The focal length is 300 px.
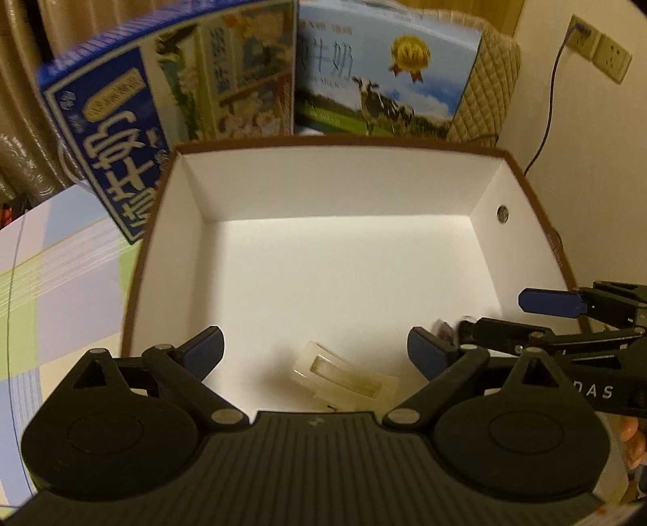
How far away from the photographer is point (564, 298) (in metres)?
0.16

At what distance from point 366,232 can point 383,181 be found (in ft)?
0.22

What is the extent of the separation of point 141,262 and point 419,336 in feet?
0.59

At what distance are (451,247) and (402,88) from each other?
0.20 metres

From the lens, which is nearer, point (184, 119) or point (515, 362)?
point (515, 362)

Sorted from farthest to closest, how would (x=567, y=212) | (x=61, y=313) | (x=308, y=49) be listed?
(x=567, y=212) > (x=308, y=49) > (x=61, y=313)

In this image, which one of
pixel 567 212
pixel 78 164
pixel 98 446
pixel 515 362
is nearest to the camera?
pixel 98 446

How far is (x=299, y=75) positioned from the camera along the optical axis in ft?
1.21

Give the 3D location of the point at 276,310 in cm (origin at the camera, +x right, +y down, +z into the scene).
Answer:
(-3.9, 5.2, 29.1)

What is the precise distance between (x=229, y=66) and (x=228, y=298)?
24.3 centimetres

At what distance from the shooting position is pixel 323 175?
0.952 feet

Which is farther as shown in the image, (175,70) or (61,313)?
(61,313)

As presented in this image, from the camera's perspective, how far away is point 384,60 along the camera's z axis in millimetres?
299

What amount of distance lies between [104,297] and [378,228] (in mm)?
330

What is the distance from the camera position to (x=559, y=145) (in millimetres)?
530

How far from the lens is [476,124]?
2.027 feet

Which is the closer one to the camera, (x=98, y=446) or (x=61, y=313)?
(x=98, y=446)

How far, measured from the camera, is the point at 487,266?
325 millimetres

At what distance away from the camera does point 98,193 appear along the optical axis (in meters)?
0.24

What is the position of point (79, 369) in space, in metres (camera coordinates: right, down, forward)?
(-0.074, 0.035, 0.068)

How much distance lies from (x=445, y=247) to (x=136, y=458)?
1.164 ft

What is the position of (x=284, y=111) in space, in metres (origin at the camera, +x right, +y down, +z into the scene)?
(-0.042, -0.196, 0.373)

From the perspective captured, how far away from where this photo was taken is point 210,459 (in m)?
0.04
